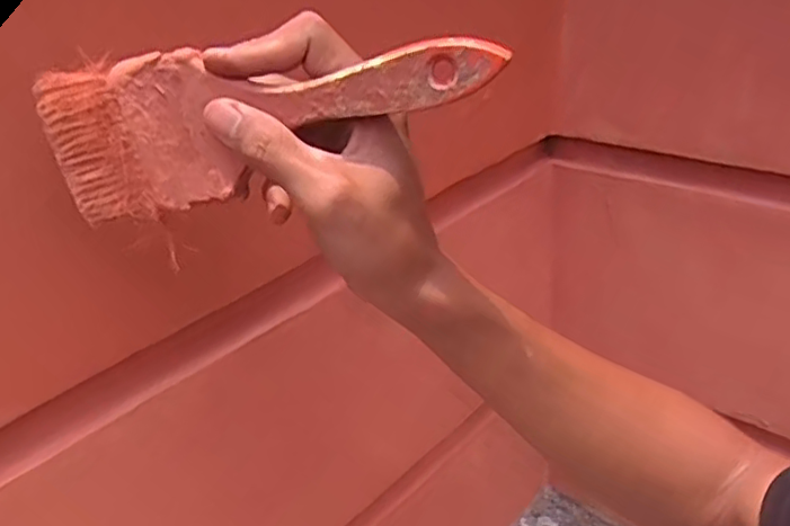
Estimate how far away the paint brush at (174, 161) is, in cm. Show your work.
Opposite edges: (47, 141), (512, 57)
Actual size across the view: about 19.8 cm
Size in the image = sqrt((512 - 47)^2 + (141 - 57)^2) = 473 px
Focal length: about 660 px
Depth = focal length * actual size / size in the image = 660 * 19.8 / 473 = 27.6 cm
